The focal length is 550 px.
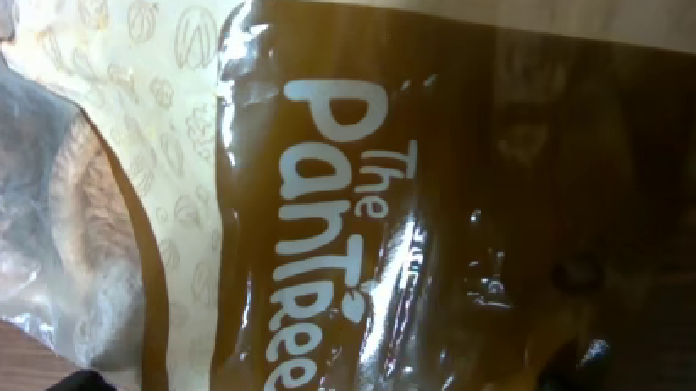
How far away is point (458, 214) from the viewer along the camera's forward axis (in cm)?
8.7

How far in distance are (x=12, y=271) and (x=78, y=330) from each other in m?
0.022

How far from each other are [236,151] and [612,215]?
59mm

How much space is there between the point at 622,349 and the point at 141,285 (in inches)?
3.42

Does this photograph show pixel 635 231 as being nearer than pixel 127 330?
Yes

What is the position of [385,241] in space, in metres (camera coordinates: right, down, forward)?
(0.006, 0.008, 0.091)

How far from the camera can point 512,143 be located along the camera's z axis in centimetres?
8.2

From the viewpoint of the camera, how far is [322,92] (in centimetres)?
8.5

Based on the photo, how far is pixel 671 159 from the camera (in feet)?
0.253

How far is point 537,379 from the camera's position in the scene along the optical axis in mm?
95

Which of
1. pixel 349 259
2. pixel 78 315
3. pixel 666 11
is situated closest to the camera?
pixel 666 11

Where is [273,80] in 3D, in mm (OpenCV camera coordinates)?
(-12, -18, 86)

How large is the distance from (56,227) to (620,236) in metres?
0.107

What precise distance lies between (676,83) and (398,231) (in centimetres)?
4.4

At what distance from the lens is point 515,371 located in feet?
0.312

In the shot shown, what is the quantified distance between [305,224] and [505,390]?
4.5 cm

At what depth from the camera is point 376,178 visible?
0.088 meters

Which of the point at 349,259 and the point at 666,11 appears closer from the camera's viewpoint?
the point at 666,11

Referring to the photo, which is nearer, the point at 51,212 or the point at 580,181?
the point at 580,181

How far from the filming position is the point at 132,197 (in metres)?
0.103

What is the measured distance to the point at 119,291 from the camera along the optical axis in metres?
0.109

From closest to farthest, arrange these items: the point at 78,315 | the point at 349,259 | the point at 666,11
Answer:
the point at 666,11
the point at 349,259
the point at 78,315

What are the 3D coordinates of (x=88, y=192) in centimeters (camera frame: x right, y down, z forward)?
(-5.2, -0.1, 10.8)
